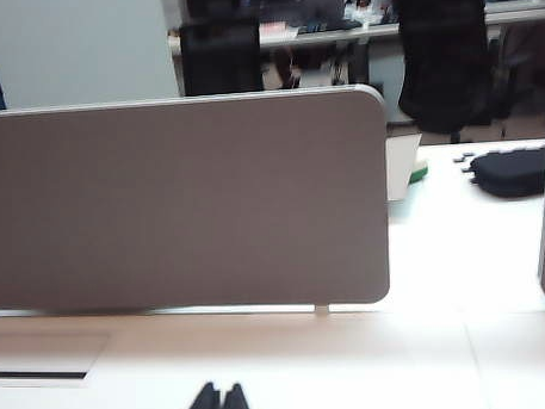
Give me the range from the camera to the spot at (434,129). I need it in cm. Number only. 296
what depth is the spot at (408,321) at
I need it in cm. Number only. 80
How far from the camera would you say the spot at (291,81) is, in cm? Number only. 392
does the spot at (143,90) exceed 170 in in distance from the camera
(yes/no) no
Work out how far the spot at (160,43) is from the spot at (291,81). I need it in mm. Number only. 2048
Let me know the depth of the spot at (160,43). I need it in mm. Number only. 1971
